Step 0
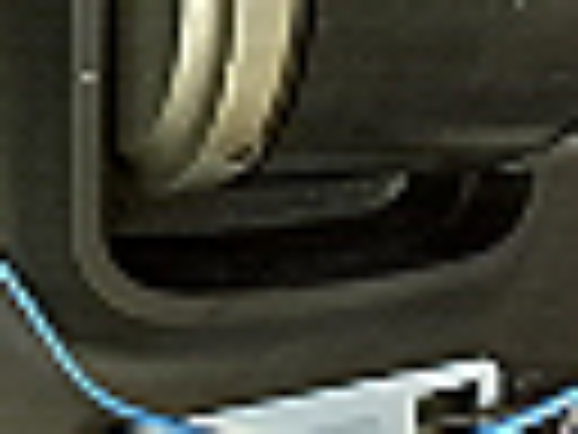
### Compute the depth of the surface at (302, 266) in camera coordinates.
The camera's distance to the surface at (302, 266) comes out to 12.4 inches.

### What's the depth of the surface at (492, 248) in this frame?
From the lens, the surface at (492, 248) is about 13.4 inches away.

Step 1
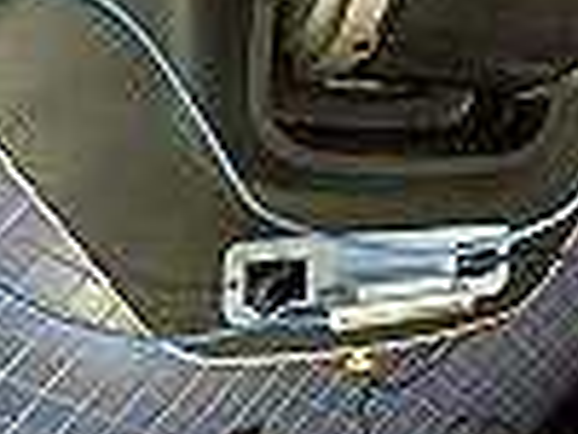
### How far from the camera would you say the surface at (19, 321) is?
Looking through the camera, the surface at (19, 321) is about 23.0 inches away.

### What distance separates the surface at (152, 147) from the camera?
Seen from the camera, the surface at (152, 147) lies at a depth of 10.5 inches.

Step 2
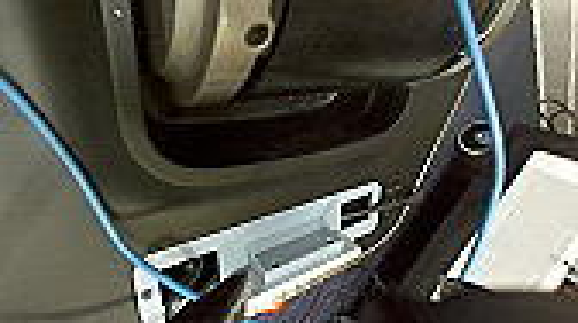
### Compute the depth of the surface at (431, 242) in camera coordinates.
Relative to the camera, the surface at (431, 242) sits at a depth of 35.6 inches.

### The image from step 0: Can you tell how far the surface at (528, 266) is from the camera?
Seen from the camera, the surface at (528, 266) lies at a depth of 15.2 inches.

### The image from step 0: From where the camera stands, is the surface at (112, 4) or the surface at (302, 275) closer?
Weighing the surface at (112, 4) against the surface at (302, 275) for camera distance, the nearer is the surface at (112, 4).

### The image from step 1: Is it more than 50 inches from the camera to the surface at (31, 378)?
no

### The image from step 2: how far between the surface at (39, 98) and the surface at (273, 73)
The surface at (39, 98) and the surface at (273, 73) sit about 4.0 inches from each other.

